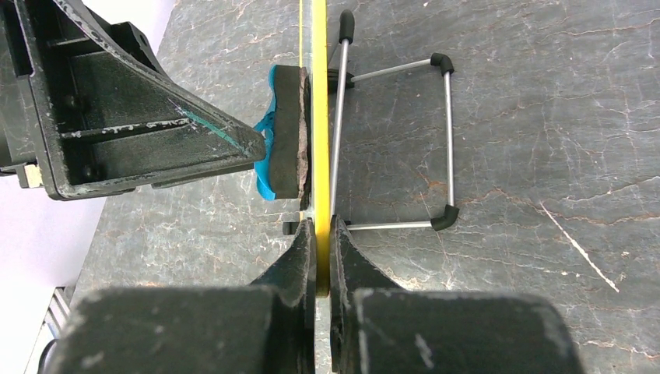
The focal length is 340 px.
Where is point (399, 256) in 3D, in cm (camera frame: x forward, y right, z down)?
(29.0, 6.2, 5.9)

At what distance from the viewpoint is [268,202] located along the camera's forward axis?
0.40m

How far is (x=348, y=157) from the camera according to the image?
34.4 centimetres

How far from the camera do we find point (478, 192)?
264 millimetres

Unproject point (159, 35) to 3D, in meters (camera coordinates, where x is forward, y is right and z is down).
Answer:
(0.682, -0.344, -0.312)

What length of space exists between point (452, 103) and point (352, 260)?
0.788 ft

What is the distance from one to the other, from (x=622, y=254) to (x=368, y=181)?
191 millimetres

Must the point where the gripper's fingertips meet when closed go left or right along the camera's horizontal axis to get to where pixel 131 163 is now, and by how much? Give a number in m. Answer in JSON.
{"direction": "left", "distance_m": 0.085}

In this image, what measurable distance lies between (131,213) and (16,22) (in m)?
0.51

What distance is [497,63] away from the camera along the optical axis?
0.908 ft

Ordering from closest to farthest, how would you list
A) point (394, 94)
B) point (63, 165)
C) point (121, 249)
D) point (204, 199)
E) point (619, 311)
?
point (63, 165) < point (619, 311) < point (394, 94) < point (204, 199) < point (121, 249)

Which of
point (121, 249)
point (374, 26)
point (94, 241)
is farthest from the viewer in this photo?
point (94, 241)

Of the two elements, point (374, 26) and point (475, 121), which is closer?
point (475, 121)

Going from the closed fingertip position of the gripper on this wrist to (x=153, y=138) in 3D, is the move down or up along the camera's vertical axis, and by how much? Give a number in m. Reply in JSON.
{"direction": "up", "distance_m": 0.039}

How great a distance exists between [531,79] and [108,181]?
0.29 metres

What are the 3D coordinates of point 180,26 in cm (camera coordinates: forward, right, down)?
(63.1, -28.0, -30.5)

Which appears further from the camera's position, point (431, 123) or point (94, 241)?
point (94, 241)

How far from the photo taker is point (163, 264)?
1.625 ft

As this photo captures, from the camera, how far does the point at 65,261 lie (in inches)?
27.96

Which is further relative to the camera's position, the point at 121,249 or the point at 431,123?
the point at 121,249

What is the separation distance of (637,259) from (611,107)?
10.1 cm

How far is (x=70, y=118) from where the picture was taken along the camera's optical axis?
138 mm

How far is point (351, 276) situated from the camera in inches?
3.33

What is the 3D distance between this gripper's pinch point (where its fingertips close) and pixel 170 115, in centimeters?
8.5

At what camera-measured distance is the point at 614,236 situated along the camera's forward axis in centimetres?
21.2

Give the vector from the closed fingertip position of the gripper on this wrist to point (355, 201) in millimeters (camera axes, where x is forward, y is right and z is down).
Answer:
(178, 28, -4)

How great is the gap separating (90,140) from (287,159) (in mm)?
89
